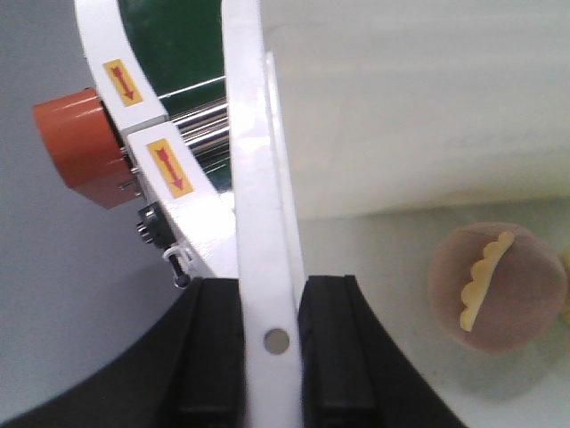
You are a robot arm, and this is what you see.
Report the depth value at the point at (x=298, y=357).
about 3.7 inches

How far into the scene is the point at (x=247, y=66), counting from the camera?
about 5.7 inches

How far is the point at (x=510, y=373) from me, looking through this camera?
about 12.7 inches

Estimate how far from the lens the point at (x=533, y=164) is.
about 13.1 inches

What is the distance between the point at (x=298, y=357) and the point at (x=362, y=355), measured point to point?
about 0.7 inches

